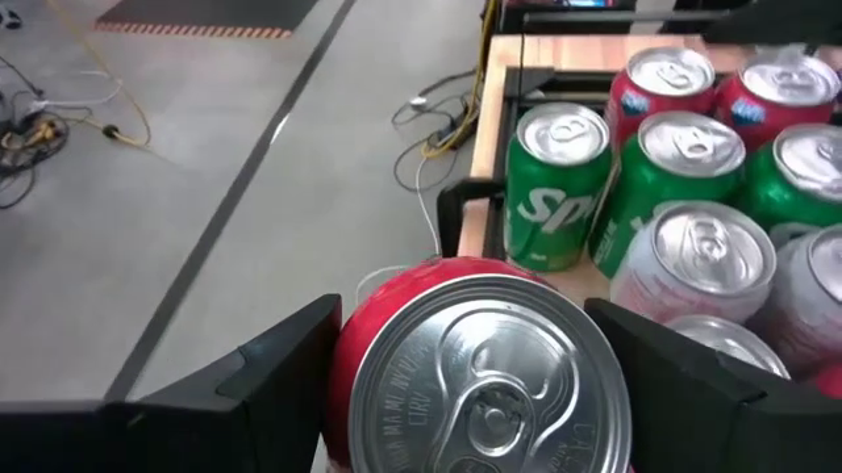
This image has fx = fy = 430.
Need the left-right offset of the red can near column 665, row 79 wrt the fingertips. 0.146 meters right
What 3D move, in the hand's own frame, puts the fingertips on the Sprite can near column 791, row 196? 0.181 meters right; 0.002 meters up; 0.119 meters forward
Ignoring left-right and up-down, how far ahead of the fingers along the approach axis is the red can near column 665, row 79? 0.199 meters
up or down, end-effector frame, gripper line to the red can near column 665, row 79, how far 0.060 meters up
